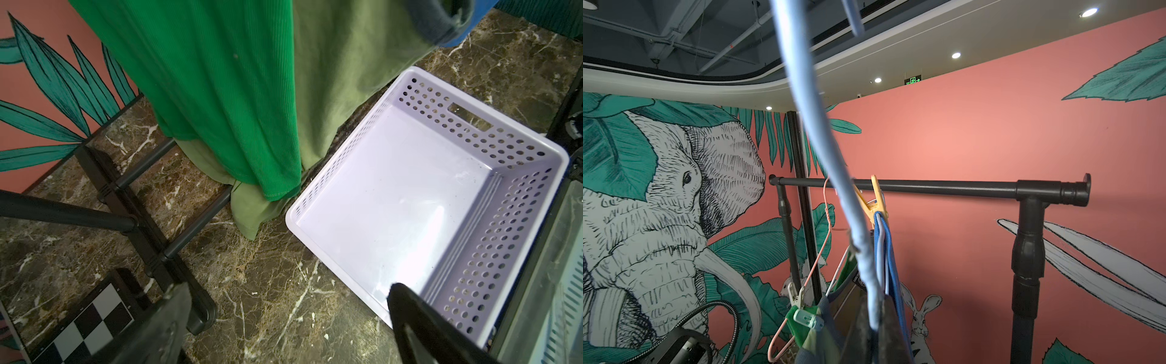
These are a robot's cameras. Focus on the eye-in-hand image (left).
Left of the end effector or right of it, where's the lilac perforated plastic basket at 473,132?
right

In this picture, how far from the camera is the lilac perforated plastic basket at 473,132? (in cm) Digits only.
35.4

